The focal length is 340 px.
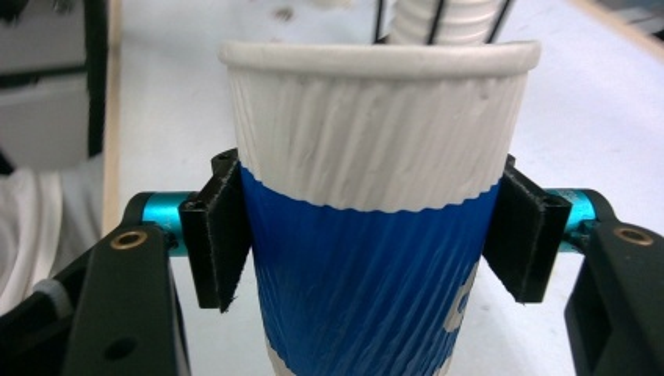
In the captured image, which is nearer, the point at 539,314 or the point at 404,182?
the point at 404,182

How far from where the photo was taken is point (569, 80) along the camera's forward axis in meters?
0.32

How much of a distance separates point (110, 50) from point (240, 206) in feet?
1.09

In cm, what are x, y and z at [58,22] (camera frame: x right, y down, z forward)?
(-117.1, -70.5, 144.7)

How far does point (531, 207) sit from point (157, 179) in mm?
231

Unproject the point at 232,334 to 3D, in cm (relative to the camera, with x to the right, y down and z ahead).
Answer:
(-5.2, 7.7, 17.8)

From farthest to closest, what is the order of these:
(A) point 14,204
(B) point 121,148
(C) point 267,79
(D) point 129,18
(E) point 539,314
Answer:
1. (D) point 129,18
2. (A) point 14,204
3. (B) point 121,148
4. (E) point 539,314
5. (C) point 267,79

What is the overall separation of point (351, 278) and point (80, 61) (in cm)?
163.3

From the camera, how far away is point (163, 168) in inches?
9.52

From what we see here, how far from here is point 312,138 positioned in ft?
0.20

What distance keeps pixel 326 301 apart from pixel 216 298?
27 millimetres

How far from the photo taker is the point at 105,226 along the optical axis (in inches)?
8.46

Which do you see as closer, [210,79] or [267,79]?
[267,79]

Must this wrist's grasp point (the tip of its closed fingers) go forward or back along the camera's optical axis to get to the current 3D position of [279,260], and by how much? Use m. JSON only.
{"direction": "back", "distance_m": 0.035}

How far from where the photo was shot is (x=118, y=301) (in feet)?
0.18

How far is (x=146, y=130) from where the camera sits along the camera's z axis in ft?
0.86

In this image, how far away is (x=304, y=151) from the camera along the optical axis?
0.06m

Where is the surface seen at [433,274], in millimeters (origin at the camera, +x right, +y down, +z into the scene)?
(21, 19, 72)

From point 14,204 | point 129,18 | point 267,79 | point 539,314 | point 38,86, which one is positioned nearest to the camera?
point 267,79

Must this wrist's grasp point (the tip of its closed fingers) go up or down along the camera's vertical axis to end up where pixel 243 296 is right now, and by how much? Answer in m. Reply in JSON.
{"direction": "down", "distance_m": 0.055}

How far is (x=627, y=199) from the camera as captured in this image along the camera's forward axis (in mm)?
236

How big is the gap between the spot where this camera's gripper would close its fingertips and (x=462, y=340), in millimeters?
117

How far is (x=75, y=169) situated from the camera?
0.35 metres

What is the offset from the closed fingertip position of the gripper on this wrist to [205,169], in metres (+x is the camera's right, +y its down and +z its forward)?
(-0.098, -0.019, 0.129)

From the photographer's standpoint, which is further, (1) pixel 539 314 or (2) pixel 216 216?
(1) pixel 539 314

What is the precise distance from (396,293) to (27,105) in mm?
1505
